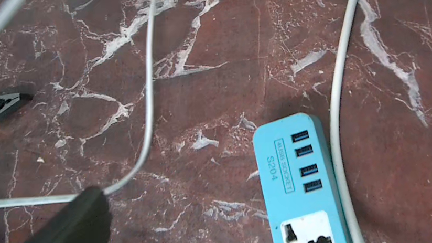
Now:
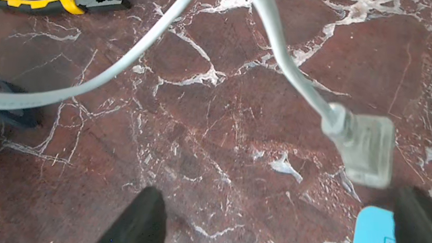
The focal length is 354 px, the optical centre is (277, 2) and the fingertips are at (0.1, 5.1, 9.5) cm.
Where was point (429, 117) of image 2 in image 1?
[285, 44]
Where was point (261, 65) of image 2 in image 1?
[157, 79]
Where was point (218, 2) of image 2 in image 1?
[104, 51]
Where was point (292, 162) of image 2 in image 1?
[207, 135]
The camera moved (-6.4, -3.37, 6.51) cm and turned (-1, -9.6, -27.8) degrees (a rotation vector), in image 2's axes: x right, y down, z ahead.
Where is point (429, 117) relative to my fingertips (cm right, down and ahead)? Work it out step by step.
In image 1: (285, 44)
Lens distortion: small
Without the rotation = (285, 44) rotated by (1, 9.6, 27.8) degrees = (323, 52)
Disparity in x = 323 - 429 = -106 px
Pixels from centre = 323 - 277 = 46 px
Depth = (focal length * move right - pixels from centre * move ahead) / disparity = (354 * (-6.4) - 46 * 6.51) / (-106) = (-2265.6 - 299.46) / (-106) = -2565.06 / (-106) = 24.2 cm
Right of the camera ~ 10.4 cm
Down from the camera ~ 7.3 cm
Offset = (right, down, depth) - fingertips = (10.4, 7.3, 24.2) - (0.1, 5.1, 9.5) = (10.3, 2.2, 14.7) cm
Between the fingers? no
